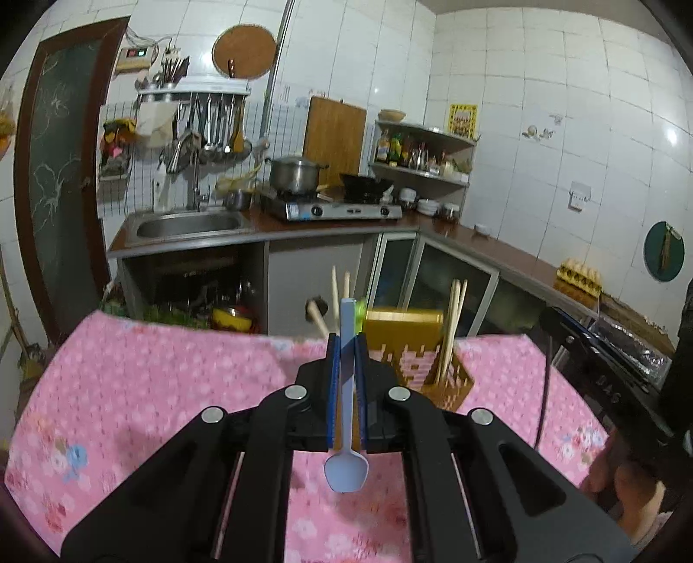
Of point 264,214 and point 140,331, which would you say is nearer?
point 140,331

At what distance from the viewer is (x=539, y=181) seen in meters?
1.32

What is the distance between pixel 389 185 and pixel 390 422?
1.52m

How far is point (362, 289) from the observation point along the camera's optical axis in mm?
1503

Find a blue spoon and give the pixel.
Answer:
[347,433]

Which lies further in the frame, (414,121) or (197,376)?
(414,121)

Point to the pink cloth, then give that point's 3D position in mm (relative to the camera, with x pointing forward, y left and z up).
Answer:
[152, 381], at (298, 289, -158)

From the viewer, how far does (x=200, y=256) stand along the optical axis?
36.45 inches

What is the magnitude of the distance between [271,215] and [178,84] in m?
0.88

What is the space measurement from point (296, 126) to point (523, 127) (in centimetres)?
150.2

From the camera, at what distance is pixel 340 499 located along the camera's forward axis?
0.22 metres

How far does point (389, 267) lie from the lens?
4.966ft

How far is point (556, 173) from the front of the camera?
121.1 cm

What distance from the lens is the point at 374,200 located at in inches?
57.98

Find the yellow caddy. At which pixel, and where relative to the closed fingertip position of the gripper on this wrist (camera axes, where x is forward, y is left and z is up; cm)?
(407, 342), offset (17.9, -7.4, -4.5)

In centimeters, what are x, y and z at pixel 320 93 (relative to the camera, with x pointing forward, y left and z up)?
(137.2, 16.1, 113.0)

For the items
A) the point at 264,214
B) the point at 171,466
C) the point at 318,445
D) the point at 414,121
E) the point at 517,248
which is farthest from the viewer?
the point at 414,121

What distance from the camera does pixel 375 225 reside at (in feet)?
4.40

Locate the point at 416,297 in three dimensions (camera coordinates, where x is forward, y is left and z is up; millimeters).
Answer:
(1648, -439, -137)

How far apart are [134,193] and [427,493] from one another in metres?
1.54
